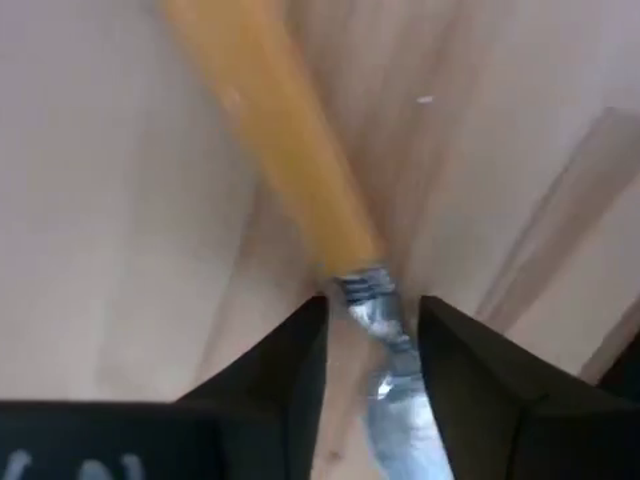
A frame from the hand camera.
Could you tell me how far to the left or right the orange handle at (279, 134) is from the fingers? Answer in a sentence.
The left/right gap between the gripper fingers and the orange handle at (279, 134) measures 2.0 cm to the left.
